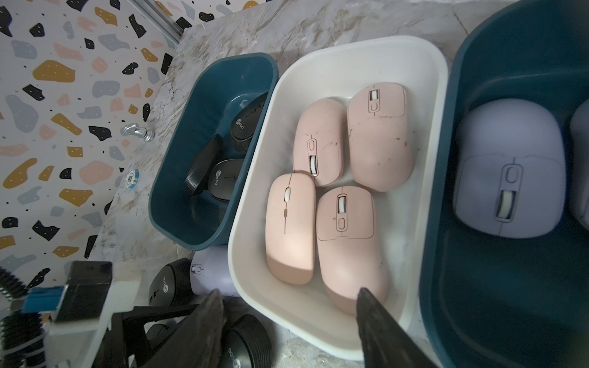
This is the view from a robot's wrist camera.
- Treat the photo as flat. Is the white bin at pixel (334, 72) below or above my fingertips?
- In the photo, the white bin at pixel (334, 72) is above the fingertips.
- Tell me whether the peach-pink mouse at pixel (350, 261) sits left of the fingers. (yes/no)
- No.
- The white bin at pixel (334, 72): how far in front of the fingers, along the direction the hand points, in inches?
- Still 7.8 inches.
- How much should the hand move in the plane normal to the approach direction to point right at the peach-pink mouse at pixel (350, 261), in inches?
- Move 2.0 inches right and 1.8 inches down.
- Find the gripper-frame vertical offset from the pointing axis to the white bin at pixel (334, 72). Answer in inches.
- Go 3.5 inches up.
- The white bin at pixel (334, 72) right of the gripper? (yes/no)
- Yes.
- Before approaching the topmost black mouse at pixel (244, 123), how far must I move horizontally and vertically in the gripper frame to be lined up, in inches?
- You'd move 2.6 inches left and 1.1 inches up.
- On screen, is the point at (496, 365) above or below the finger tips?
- The point at (496, 365) appears below the finger tips in the camera image.
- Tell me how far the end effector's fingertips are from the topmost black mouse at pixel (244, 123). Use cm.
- About 24.5 centimetres straight-line.
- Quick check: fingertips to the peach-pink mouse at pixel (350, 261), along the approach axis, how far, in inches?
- About 2.6 inches along the axis.
